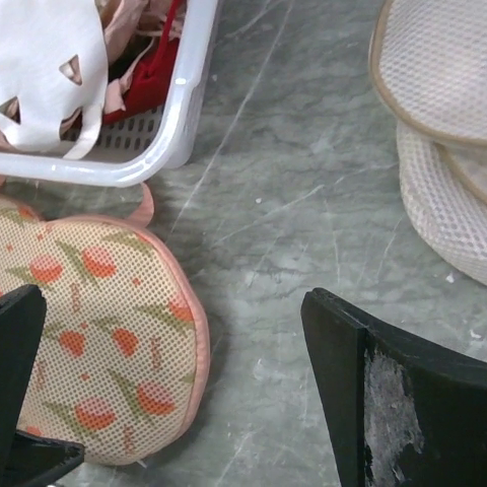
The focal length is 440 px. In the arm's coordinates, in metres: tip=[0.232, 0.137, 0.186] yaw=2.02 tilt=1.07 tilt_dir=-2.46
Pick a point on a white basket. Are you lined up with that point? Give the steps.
White basket: pixel (161, 147)
Where the gripper would land if it went straight down: (279, 303)
Offset right in the image ≈ -0.040 m
Offset up in the image ≈ 0.083 m
Image right, in the arm's axes = (cos(yaw), sin(yaw)) = (cos(2.02), sin(2.02)) = (-0.434, 0.901)
Image up, in the arm's axes = (-sin(yaw), cos(yaw)) = (-0.901, -0.434)
Move = offset right · image right + offset up · image up = -0.040 · (-0.434, 0.901) + 0.083 · (-0.901, -0.434) = (-0.057, -0.072) m
Goal = tip + move = (0.232, 0.137) + (-0.057, -0.072) = (0.175, 0.065) m
Distance to move = √((-0.057)² + (-0.072)²) = 0.092 m
Lined up (within 0.02 m)? 0.092 ≥ 0.02, so no
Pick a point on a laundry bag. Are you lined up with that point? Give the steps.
Laundry bag: pixel (120, 369)
Where the gripper would land if it went straight down: (279, 303)
Offset right in the image ≈ -0.106 m
Offset up in the image ≈ -0.048 m
Image right, in the arm's axes = (cos(yaw), sin(yaw)) = (cos(2.02), sin(2.02)) = (-0.434, 0.901)
Image up, in the arm's axes = (-sin(yaw), cos(yaw)) = (-0.901, -0.434)
Move = offset right · image right + offset up · image up = -0.106 · (-0.434, 0.901) + (-0.048) · (-0.901, -0.434) = (0.089, -0.075) m
Goal = tip + move = (0.232, 0.137) + (0.089, -0.075) = (0.321, 0.062) m
Distance to move = √(0.089² + (-0.075)²) = 0.116 m
Lined up (within 0.02 m)? 0.116 ≥ 0.02, so no
